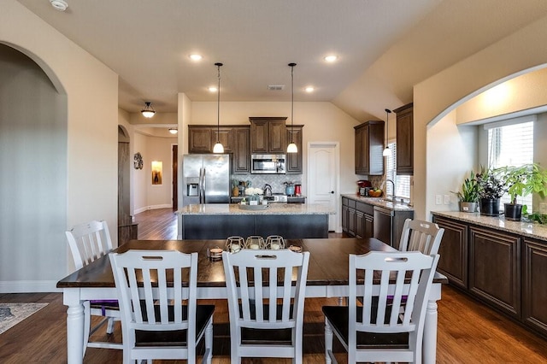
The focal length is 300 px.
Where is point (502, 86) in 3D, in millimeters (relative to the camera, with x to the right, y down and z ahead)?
(2535, -1057, 3350)

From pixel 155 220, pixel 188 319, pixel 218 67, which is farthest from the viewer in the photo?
pixel 155 220

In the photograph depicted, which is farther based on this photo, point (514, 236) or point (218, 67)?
point (218, 67)

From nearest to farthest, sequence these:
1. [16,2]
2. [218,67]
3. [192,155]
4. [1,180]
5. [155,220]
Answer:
1. [16,2]
2. [1,180]
3. [218,67]
4. [192,155]
5. [155,220]

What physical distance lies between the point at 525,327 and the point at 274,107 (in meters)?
5.56

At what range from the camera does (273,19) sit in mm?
3070

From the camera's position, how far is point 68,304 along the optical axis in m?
1.74

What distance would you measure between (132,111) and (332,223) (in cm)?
569

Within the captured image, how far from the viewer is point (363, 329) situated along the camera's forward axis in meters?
1.61

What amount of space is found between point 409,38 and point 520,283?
2.72m

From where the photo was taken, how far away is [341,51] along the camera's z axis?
3928 millimetres

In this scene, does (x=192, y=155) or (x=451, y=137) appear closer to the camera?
(x=451, y=137)

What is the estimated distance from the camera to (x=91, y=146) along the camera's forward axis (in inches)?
153

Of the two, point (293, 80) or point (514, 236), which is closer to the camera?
point (514, 236)

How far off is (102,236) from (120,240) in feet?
4.34

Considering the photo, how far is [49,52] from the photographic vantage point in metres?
3.16

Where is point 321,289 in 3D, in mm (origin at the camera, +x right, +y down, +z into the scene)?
(284, 630, 1774)

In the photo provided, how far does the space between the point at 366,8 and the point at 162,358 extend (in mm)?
3205

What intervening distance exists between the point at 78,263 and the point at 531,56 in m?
3.75

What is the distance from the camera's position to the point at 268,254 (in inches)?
59.0

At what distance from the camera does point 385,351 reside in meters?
1.63

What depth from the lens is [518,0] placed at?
7.51 ft

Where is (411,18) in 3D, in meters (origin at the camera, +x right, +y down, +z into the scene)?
(1.38, -1.64, 3.02)
